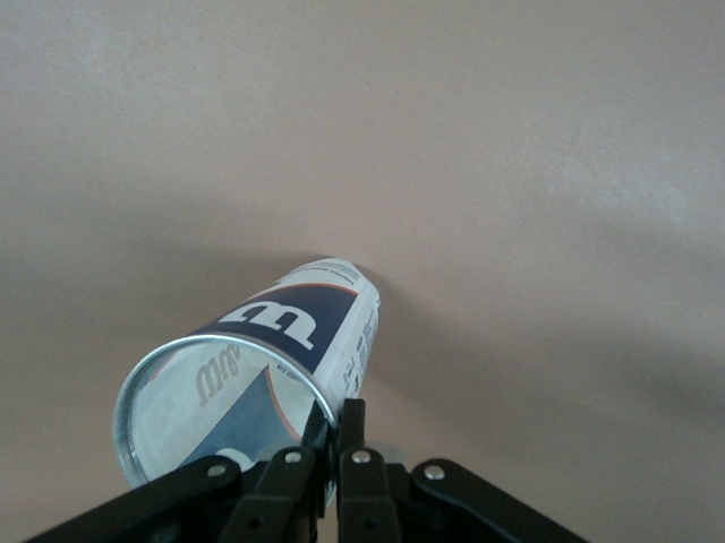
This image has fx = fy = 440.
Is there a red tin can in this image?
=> no
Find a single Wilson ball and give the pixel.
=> This image doesn't seem to have a single Wilson ball in it.
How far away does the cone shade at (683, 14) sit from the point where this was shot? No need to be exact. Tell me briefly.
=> I don't see the cone shade anywhere in the frame.
